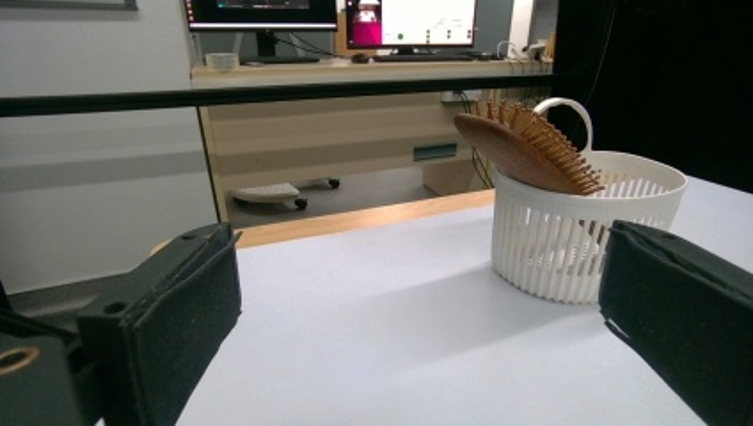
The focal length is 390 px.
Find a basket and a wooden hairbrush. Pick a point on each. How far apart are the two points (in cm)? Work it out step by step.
Basket: pixel (549, 233), depth ≈ 30.5 cm
Wooden hairbrush: pixel (530, 149), depth ≈ 26.1 cm
Difference in the image plane ≈ 6.8 cm
Depth difference = 30.5 − 26.1 = 4.4 cm
Total distance = √(difference in the image plane² + depth difference²) = √(6.8² + 4.4²) = 8.1 cm
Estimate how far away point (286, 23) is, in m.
1.607
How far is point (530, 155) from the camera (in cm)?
26.2
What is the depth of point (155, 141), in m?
1.243
